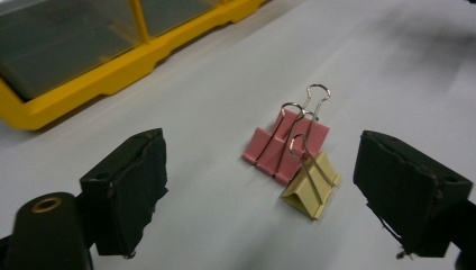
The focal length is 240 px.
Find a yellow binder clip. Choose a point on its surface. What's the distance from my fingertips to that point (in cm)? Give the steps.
Where the fingertips would meet: at (258, 151), depth ≈ 11.4 cm
Yellow binder clip: at (307, 194), depth ≈ 16.7 cm
Forward = object depth - fingertip depth = 16.7 - 11.4 = 5.3 cm
Right of the fingertips ≈ 3.8 cm
Down from the fingertips ≈ 3.3 cm
Distance = √(forward² + right² + down²) = √(5.3² + 3.8² + 3.3²) = 7.3 cm
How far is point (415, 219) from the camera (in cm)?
7.1
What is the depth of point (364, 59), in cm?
29.4
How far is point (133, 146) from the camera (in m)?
0.083
